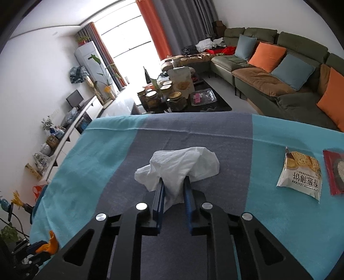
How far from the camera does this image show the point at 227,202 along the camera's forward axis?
0.108 metres

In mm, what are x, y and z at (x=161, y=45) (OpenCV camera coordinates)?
(-308, -2645, 2598)

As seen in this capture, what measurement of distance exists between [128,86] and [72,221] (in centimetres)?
383.1

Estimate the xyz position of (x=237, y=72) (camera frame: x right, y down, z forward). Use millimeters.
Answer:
(716, -857, 1158)

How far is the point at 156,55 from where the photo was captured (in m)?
2.961

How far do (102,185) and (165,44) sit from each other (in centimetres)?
363.8

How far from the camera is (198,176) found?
0.124m

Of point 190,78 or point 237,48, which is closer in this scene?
point 190,78

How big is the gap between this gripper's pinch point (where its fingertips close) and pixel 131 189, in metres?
0.057

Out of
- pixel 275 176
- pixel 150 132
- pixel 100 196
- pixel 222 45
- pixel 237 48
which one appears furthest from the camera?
pixel 222 45

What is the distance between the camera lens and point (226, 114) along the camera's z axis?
17.5 cm

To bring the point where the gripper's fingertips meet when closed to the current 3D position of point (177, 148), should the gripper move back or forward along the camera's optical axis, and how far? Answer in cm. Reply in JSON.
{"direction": "forward", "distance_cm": 3.6}

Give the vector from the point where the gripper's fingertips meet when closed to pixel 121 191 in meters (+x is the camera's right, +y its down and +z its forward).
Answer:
(-0.066, 0.015, 0.023)

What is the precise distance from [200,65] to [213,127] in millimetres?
2216

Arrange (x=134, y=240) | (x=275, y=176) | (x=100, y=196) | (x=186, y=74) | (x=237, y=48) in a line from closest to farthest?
1. (x=134, y=240)
2. (x=275, y=176)
3. (x=100, y=196)
4. (x=186, y=74)
5. (x=237, y=48)

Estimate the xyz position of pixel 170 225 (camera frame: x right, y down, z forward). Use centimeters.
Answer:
(-0.3, 7.1, 11.1)

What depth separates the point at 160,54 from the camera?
9.105 ft

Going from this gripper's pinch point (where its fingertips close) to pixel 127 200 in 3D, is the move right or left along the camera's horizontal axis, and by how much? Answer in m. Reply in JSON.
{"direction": "left", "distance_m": 0.055}

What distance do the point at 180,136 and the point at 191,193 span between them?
0.319 ft

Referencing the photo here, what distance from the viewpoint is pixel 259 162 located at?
11.9 cm

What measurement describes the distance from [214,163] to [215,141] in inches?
1.49

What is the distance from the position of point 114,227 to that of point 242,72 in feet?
5.123

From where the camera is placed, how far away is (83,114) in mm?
1931

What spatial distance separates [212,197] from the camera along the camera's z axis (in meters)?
0.116

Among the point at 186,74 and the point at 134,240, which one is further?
the point at 186,74

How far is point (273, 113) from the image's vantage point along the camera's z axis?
80.5 centimetres

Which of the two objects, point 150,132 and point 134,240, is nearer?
point 134,240
